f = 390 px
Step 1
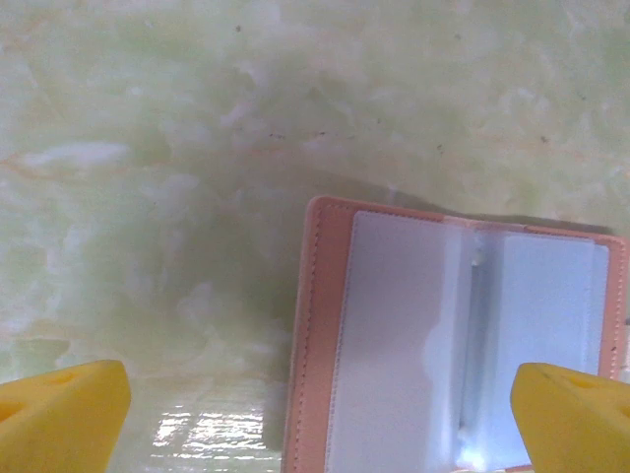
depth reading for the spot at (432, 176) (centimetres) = 15.8
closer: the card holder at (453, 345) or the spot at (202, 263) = spot at (202, 263)
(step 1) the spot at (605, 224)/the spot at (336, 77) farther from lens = spot at (605, 224)
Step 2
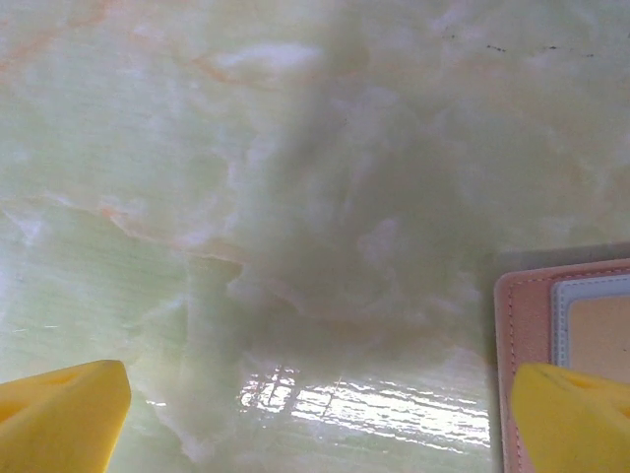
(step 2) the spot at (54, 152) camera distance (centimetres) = 11.1
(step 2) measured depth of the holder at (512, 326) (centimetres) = 11.9
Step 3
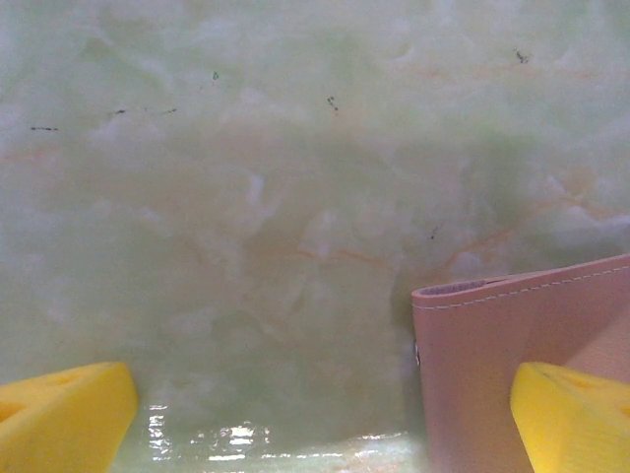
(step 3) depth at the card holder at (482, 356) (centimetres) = 9.4
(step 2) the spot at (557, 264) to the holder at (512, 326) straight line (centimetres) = 2.4
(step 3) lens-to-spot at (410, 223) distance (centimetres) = 10.1
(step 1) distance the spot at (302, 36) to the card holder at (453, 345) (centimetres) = 13.5
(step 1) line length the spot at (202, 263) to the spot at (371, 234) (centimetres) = 6.3
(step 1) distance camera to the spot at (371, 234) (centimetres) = 14.8
